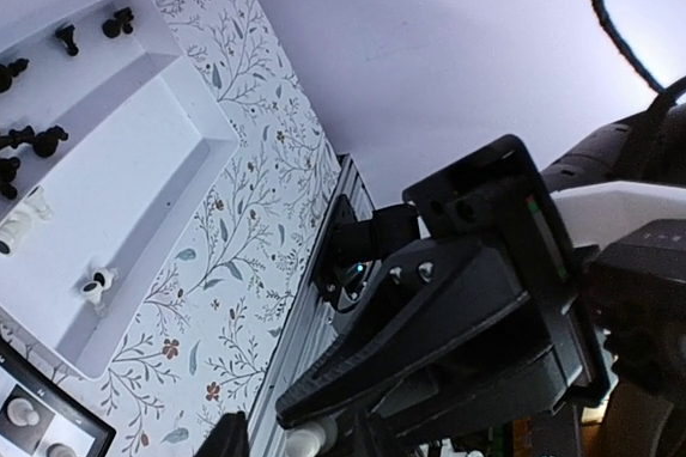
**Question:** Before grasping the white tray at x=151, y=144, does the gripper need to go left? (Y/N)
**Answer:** Y

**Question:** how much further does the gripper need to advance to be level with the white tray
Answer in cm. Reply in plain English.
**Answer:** Roughly 26.3 cm ahead of the tips.

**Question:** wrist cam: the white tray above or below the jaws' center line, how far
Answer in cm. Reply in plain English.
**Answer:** The white tray is 0.6 cm up.

